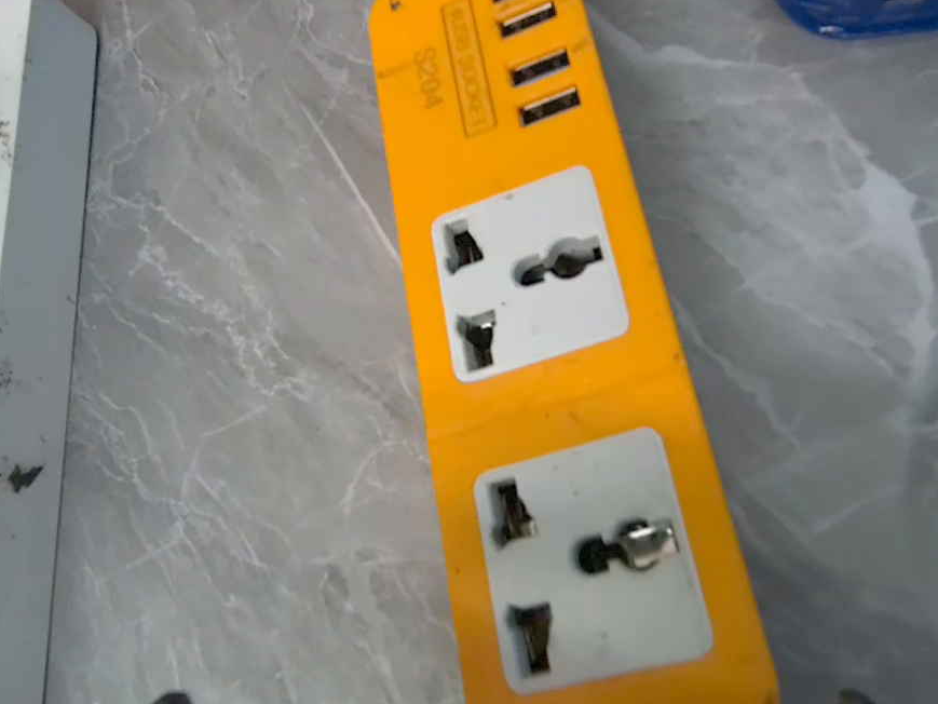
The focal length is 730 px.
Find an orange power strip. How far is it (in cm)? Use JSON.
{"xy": [614, 654], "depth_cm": 11.4}
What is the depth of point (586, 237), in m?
0.137
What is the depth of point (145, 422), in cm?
19.2
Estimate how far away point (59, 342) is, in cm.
20.3
